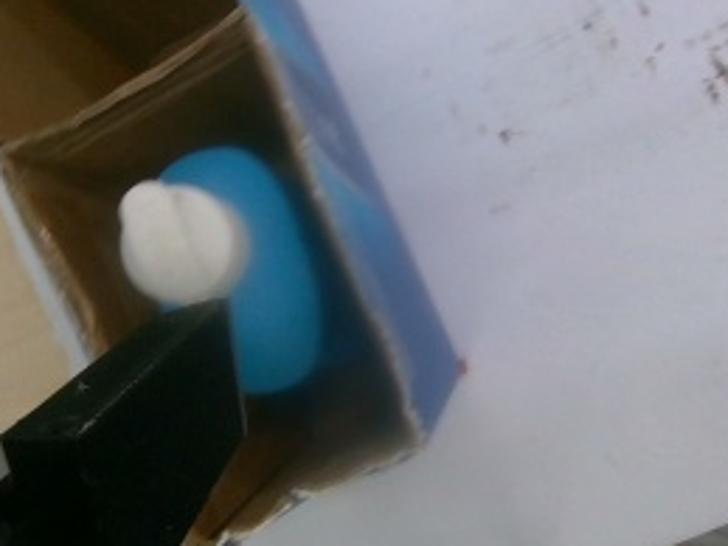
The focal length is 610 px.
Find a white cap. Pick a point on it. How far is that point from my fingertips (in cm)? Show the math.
Where the fingertips would meet: pixel (497, 342), depth ≈ 11.2 cm
White cap: pixel (186, 237), depth ≈ 16.4 cm
Forward = object depth - fingertip depth = 16.4 - 11.2 = 5.2 cm
Right of the fingertips ≈ -7.9 cm
Down from the fingertips ≈ -2.5 cm
Distance = √(forward² + right² + down²) = √(5.2² + (-7.9)² + (-2.5)²) = 9.8 cm
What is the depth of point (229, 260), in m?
0.17
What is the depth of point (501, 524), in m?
0.36
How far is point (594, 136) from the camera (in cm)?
34.1
